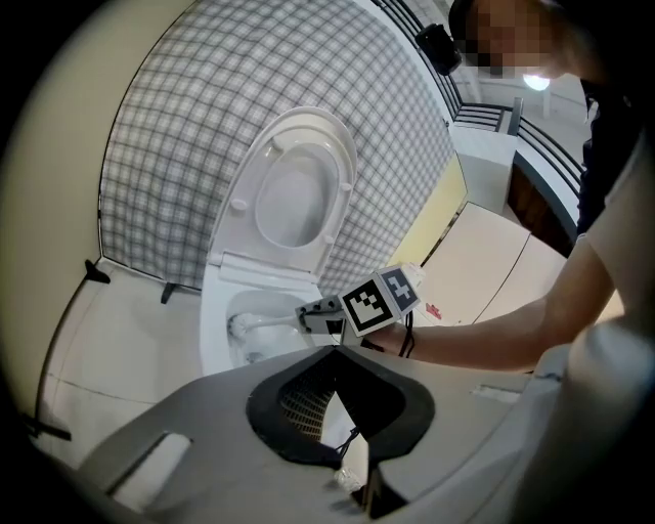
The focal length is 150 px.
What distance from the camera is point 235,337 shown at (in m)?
0.386

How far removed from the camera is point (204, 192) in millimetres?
486

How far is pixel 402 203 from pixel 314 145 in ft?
2.789

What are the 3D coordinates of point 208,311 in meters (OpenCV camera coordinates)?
(-0.243, 0.098, 0.255)

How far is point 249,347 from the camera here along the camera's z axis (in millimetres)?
426

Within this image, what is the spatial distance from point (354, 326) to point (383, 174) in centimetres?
89.8

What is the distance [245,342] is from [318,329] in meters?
0.316

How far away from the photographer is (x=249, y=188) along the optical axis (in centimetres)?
33.8

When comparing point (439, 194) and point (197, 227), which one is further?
point (439, 194)

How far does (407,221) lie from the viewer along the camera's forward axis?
1.145 meters

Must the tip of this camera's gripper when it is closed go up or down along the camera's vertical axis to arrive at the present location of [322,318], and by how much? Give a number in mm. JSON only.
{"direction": "down", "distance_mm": 39}

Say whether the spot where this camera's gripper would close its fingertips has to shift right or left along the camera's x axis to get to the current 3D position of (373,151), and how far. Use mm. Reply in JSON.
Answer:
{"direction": "right", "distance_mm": 217}

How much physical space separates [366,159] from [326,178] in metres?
0.390

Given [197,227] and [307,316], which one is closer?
[307,316]

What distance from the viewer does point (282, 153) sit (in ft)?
1.097

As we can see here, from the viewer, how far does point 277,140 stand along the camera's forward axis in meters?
0.312

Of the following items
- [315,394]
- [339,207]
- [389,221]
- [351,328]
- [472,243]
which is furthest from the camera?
[472,243]

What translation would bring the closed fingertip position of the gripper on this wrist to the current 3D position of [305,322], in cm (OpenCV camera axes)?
(-5.4, 6.1, 17.1)

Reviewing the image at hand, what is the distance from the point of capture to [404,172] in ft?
2.821

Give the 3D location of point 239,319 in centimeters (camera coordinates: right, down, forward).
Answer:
(-26.8, 17.0, 40.8)

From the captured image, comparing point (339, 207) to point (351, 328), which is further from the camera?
point (339, 207)

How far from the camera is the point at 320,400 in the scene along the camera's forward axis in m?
0.084

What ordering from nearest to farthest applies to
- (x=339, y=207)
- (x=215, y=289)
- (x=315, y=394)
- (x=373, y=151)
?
1. (x=315, y=394)
2. (x=215, y=289)
3. (x=339, y=207)
4. (x=373, y=151)

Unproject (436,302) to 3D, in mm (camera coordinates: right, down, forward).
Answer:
(1243, 464, 1567)

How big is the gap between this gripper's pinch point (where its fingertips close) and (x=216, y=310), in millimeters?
295

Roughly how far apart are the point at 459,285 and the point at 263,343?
194.0 cm

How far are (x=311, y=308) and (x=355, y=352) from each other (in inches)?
7.72
